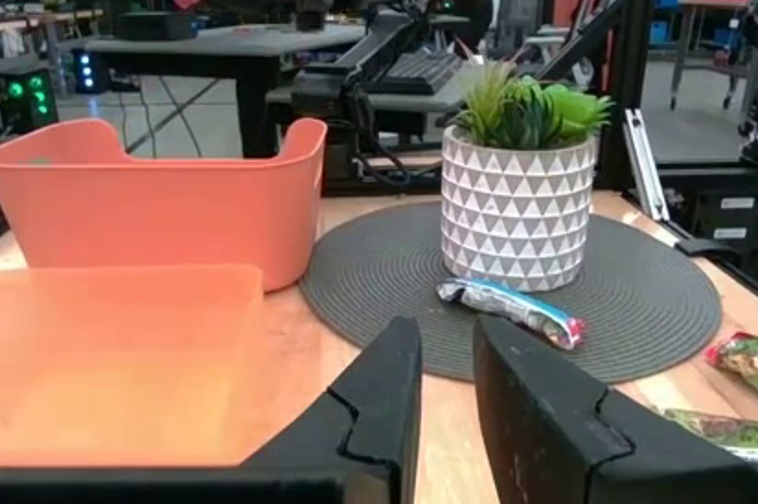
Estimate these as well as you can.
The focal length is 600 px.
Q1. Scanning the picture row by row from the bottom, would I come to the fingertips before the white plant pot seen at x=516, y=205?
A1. Yes.

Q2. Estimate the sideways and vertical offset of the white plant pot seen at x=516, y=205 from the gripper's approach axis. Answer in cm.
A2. The gripper should go 9.4 centimeters right and 9.4 centimeters down.

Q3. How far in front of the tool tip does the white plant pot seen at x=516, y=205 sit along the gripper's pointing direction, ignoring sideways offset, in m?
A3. Still 0.371 meters.

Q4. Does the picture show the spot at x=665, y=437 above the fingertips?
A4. No.

